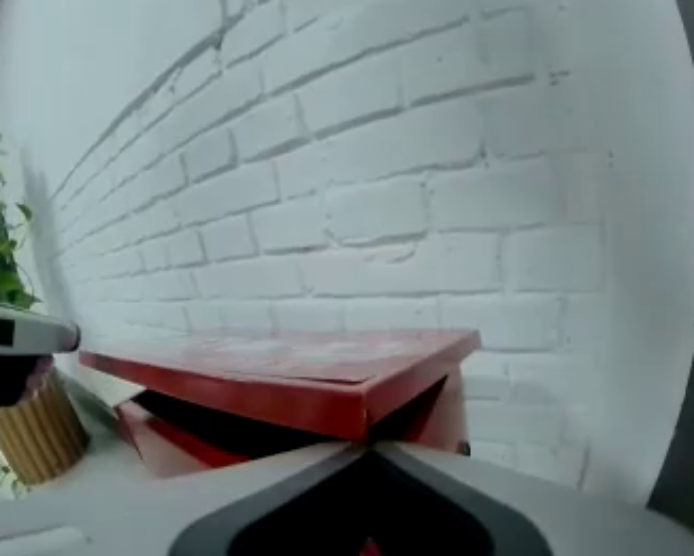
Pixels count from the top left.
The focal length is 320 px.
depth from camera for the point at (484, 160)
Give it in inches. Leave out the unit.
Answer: 10.4
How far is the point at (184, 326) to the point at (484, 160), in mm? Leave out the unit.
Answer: 602
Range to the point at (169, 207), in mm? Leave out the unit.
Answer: 526
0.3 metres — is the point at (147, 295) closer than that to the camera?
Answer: no
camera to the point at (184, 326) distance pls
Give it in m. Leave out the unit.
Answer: 0.611
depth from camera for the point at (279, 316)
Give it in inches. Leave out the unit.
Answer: 17.9
